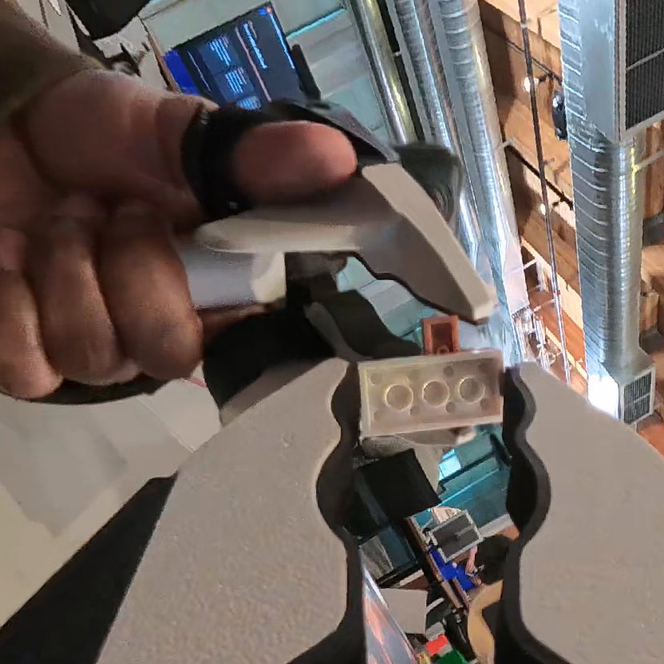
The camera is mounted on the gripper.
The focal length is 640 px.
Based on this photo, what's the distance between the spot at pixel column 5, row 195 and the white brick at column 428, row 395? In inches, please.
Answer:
5.8 in.
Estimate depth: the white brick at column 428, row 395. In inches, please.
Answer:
5.4 in.
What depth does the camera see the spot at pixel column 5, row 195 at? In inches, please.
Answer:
8.5 in.
